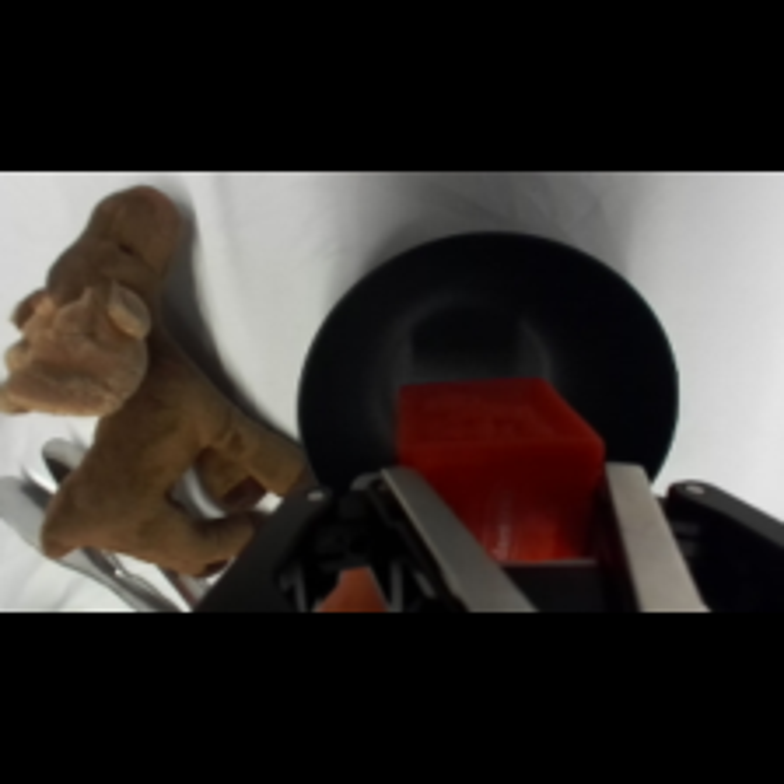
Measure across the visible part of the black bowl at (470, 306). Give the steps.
Real span ≈ 16.0 cm
Opposite edges: (304, 365), (671, 353)
Span in the image = √((671 - 304)² + (365 - 353)²) = 367 px
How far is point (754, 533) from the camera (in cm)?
9.3
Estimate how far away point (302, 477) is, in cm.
25.9
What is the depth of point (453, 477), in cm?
11.7
